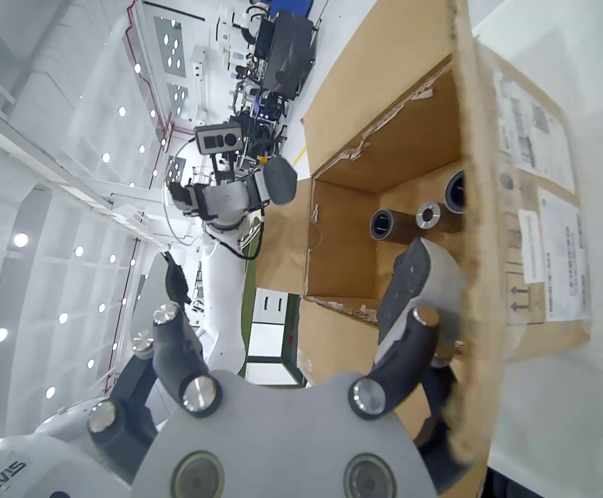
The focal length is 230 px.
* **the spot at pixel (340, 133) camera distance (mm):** 326
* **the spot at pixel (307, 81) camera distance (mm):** 3342
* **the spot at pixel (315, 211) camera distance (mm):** 438
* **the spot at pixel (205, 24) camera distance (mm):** 4764
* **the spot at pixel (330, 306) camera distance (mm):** 307
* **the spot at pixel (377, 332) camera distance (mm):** 214
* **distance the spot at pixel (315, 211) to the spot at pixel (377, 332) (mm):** 270
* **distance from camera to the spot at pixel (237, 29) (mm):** 2766
